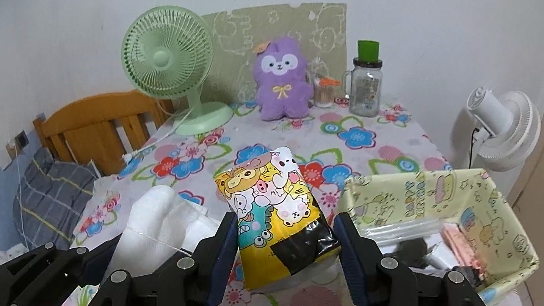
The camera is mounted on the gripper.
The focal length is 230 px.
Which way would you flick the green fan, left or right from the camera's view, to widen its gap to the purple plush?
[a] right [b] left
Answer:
b
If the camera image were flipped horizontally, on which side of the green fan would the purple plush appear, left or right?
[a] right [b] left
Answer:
b
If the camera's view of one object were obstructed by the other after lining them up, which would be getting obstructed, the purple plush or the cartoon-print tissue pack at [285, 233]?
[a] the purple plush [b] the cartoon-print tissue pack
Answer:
a
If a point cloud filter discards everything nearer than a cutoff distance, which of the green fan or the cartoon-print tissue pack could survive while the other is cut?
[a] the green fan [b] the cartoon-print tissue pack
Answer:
a
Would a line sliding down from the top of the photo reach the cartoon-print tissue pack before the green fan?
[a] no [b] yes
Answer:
a
